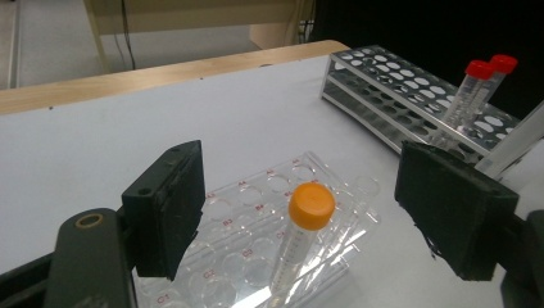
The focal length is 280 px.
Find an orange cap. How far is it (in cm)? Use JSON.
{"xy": [312, 199], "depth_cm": 13.0}
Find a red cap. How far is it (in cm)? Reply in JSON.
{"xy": [504, 62], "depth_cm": 27.1}
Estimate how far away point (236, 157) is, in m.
0.32
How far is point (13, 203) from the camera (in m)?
0.24
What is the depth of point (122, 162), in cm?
29.2
